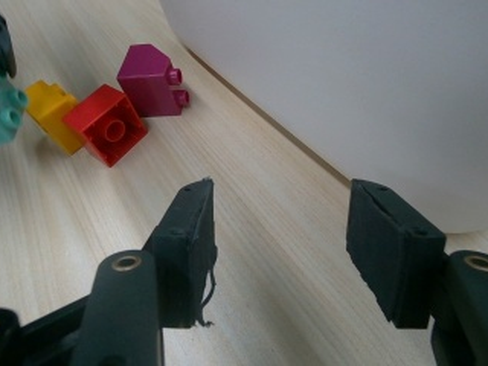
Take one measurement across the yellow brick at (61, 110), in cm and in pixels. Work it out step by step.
Real size: about 2.5 cm
Edge pixels: (41, 128), (76, 98)
Apparent size = sqrt((76 - 41)^2 + (128 - 98)^2) = 46 px
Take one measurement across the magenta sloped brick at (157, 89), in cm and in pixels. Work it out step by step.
Real size: about 4.7 cm
Edge pixels: (129, 46), (173, 114)
Apparent size = sqrt((173 - 129)^2 + (114 - 46)^2) = 81 px
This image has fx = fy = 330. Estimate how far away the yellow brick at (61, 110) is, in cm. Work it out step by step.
Distance from the camera = focal length * real size / apparent size = 330 * 2.5 / 46 = 17.9 cm
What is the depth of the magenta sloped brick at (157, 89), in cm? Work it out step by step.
Distance from the camera = focal length * real size / apparent size = 330 * 4.7 / 81 = 19.1 cm
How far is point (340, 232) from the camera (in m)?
0.15
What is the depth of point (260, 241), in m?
0.16
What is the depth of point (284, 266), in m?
0.15
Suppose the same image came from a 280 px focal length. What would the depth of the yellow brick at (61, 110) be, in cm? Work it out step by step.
Distance from the camera = focal length * real size / apparent size = 280 * 2.5 / 46 = 15.2 cm
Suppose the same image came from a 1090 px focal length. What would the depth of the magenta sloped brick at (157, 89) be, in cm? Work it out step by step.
Distance from the camera = focal length * real size / apparent size = 1090 * 4.7 / 81 = 63.2 cm
